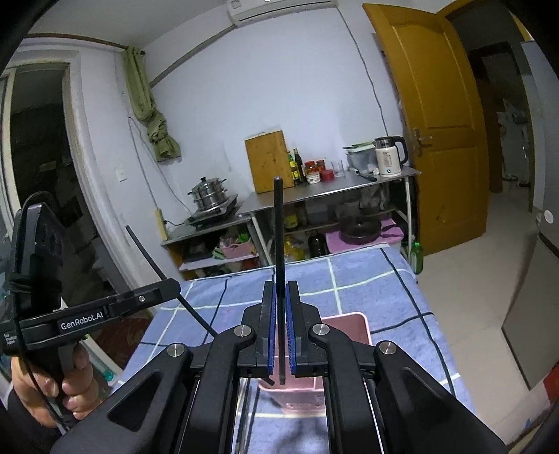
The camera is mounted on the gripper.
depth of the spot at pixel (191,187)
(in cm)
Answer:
175.3 cm
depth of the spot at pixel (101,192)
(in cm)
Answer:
99.2 cm
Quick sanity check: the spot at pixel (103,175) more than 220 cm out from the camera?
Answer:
No
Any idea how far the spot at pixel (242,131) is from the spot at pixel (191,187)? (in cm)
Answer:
66.3 cm
